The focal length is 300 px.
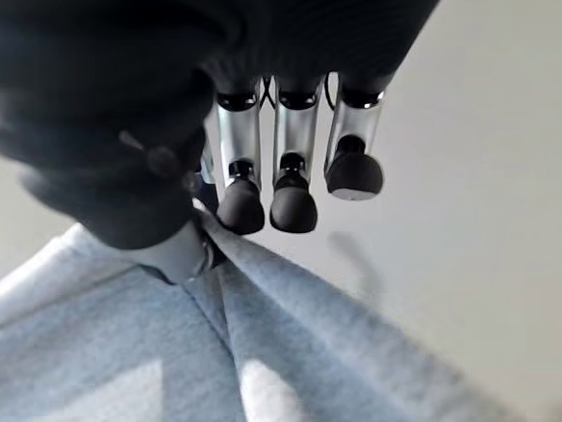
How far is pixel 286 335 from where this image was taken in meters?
0.101

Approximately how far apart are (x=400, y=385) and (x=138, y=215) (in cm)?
8.5

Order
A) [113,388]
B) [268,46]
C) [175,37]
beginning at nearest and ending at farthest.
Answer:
[175,37] < [268,46] < [113,388]

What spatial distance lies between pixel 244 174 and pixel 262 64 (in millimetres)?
65

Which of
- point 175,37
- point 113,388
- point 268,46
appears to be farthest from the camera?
point 113,388

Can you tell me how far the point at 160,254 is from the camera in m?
0.086

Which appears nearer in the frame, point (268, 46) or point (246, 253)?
point (268, 46)

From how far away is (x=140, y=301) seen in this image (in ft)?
0.394

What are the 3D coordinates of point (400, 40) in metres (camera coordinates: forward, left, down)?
(0.079, -0.029, -0.041)

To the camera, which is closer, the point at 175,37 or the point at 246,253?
the point at 175,37

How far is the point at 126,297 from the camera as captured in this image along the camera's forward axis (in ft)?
0.397

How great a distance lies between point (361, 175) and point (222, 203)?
57mm

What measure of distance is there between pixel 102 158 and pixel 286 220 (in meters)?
0.083

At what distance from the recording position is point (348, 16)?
0.225 ft

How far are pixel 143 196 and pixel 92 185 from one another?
0.010m

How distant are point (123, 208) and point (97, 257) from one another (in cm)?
6.6

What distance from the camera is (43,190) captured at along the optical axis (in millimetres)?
61

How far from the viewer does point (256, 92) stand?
127mm

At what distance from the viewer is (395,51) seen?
82 mm

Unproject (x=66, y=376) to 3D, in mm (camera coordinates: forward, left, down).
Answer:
(108, 81, 63)

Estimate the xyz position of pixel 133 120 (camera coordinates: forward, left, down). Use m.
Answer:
(0.057, 0.028, -0.017)

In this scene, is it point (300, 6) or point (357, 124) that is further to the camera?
point (357, 124)

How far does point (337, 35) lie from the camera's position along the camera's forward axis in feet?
0.239
